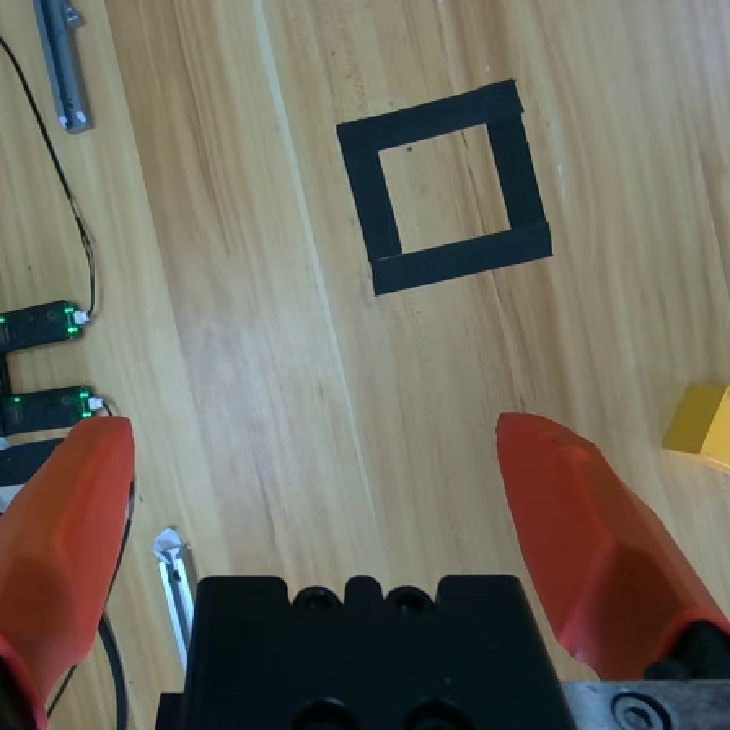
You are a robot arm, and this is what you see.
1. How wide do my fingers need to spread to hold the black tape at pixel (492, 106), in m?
0.100m
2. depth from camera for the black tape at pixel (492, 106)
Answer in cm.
36.0cm
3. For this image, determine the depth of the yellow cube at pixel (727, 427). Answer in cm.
31.6cm
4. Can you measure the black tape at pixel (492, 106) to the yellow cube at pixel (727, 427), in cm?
21.2cm
